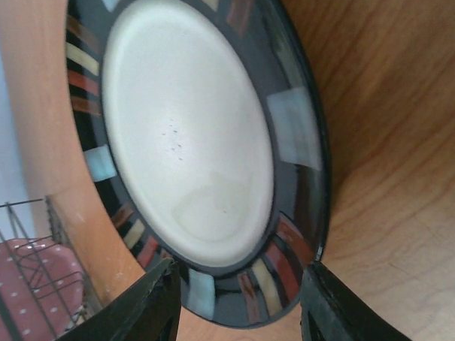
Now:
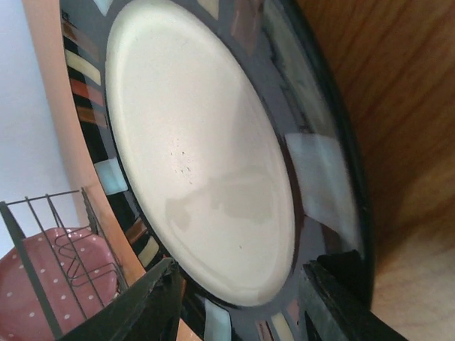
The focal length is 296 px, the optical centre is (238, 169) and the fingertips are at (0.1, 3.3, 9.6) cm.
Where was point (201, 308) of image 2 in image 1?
[186, 278]
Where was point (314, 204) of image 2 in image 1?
[290, 150]
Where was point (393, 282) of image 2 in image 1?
[350, 216]
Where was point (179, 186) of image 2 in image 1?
[169, 165]
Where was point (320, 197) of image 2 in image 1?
[295, 142]
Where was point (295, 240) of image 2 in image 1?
[273, 187]
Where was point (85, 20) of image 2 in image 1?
[90, 16]
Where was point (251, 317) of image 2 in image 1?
[233, 272]
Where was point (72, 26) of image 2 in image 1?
[77, 22]
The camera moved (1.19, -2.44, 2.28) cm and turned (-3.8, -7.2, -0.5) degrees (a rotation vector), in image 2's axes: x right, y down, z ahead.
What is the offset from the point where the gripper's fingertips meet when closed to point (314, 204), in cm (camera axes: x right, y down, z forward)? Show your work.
Match in image 1: (290, 150)
Lens distortion: small
Without the rotation = (290, 150) rotated by (3.8, 7.2, 0.5) degrees = (330, 130)
Parallax in y = 130 - 204 = -74 px
Pixels from centre = 130 - 169 = -39 px
Depth = (focal length * move down - pixels from centre * move ahead) / parallax = (296 * (-2.44) - (-39) * 2.28) / (-74) = (-722.24 - (-88.92)) / (-74) = -633.32 / (-74) = 8.6 cm
Right of the camera = (x - centre x) * depth / focal length = (314 - 238) * 8.6 / 296 = 2.2 cm
Down from the camera = (y - centre y) * depth / focal length = (204 - 169) * 8.6 / 296 = 1.0 cm
From the fingertips = (right, down, depth) - fingertips = (2.2, 1.0, 8.6) - (0.1, 3.3, 9.6) = (2.1, -2.3, -1.0) cm
Would the fingertips close on that exact spot? no
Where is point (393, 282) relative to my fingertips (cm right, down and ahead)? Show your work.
Match in image 1: (350, 216)
Lens distortion: small
Without the rotation = (350, 216) rotated by (3.8, 7.2, 0.5) degrees = (393, 199)
Parallax in y = 199 - 282 = -83 px
Pixels from centre = 199 - 169 = 30 px
Depth = (focal length * move down - pixels from centre * move ahead) / parallax = (296 * (-2.44) - 30 * 2.28) / (-83) = (-722.24 - 68.4) / (-83) = -790.64 / (-83) = 9.5 cm
Right of the camera = (x - centre x) * depth / focal length = (393 - 238) * 9.5 / 296 = 5.0 cm
Down from the camera = (y - centre y) * depth / focal length = (282 - 169) * 9.5 / 296 = 3.6 cm
From the fingertips = (right, down, depth) - fingertips = (5.0, 3.6, 9.5) - (0.1, 3.3, 9.6) = (4.9, 0.3, -0.1) cm
Would the fingertips close on that exact spot? maybe
